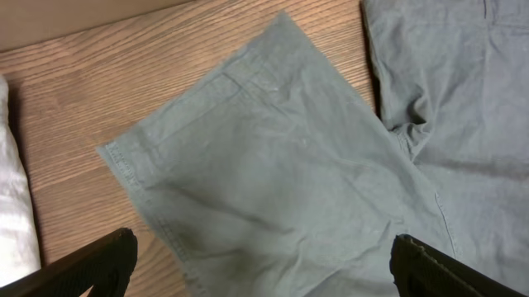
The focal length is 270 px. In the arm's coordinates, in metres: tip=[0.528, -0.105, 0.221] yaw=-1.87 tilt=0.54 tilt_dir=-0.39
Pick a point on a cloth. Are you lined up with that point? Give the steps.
Cloth: pixel (274, 184)
Spot straight below the gripper: (253, 193)
Error right in the picture ≈ 0.025 m
Error up in the picture ≈ 0.010 m
Picture right, in the arm's axes = (cos(yaw), sin(yaw)) = (cos(-1.87), sin(-1.87)) = (-0.295, -0.956)
Picture up, in the arm's axes = (-sin(yaw), cos(yaw)) = (0.956, -0.295)
Move = error right * picture right + error up * picture up = 0.025 * (-0.295, -0.956) + 0.010 * (0.956, -0.295) = (0.002, -0.027) m
New position = tip + move = (0.528, -0.105) + (0.002, -0.027) = (0.530, -0.132) m
Distance to move = sqrt(0.002^2 + (-0.027)^2) = 0.027 m
Lined up (within 0.02 m)? 0.027 >= 0.02, so no
